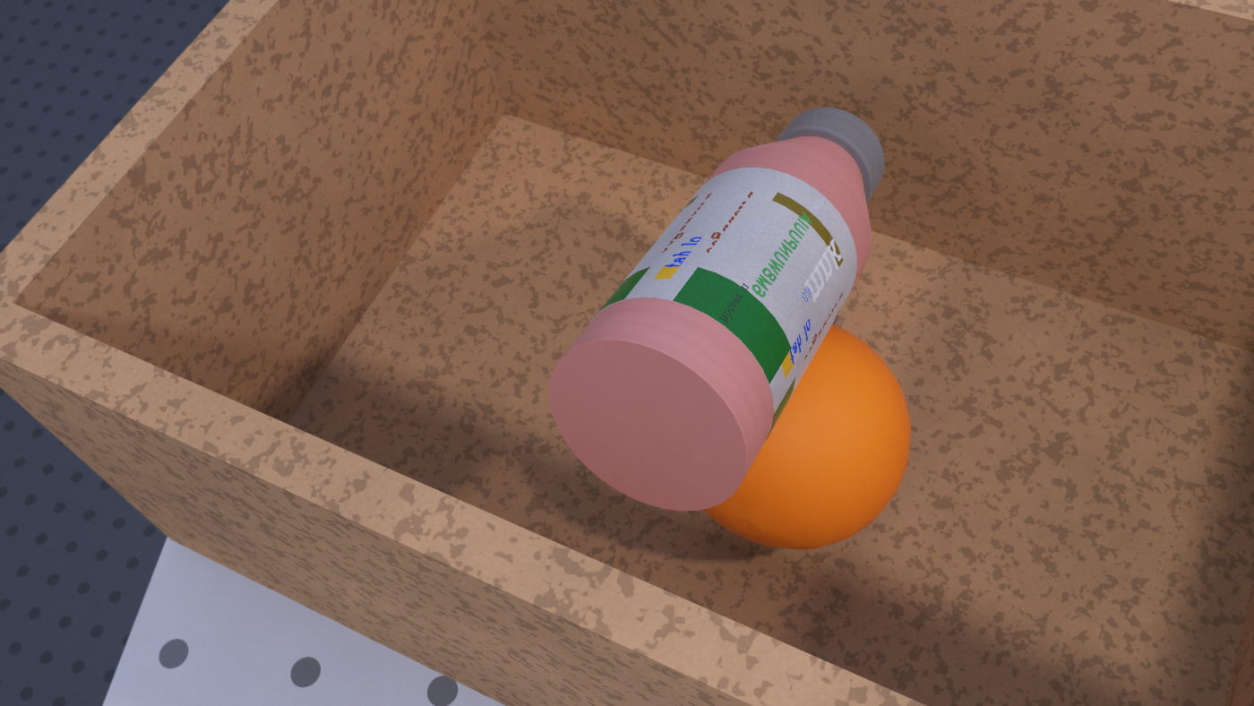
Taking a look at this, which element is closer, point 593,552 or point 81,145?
point 593,552

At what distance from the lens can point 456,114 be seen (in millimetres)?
390

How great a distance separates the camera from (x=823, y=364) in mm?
283

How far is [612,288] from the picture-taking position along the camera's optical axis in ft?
1.24

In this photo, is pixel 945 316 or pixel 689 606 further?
pixel 945 316

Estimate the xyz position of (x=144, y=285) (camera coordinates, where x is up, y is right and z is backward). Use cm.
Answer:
(1.7, -11.9, -28.1)

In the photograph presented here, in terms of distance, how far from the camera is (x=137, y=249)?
0.27 meters

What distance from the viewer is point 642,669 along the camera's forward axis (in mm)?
203

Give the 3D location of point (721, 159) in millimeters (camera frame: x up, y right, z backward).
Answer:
(66, 32, -386)

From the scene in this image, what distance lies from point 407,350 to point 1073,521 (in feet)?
0.69

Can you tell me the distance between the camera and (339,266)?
1.171ft

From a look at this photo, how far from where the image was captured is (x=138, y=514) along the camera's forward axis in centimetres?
137.5

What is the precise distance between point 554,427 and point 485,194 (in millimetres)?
98

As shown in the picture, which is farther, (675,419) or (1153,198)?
(1153,198)

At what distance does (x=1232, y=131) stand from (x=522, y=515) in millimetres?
216

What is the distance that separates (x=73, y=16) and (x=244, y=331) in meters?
1.81

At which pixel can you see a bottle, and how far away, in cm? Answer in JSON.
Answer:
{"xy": [722, 317], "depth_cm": 22.9}

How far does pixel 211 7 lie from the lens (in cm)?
184.3
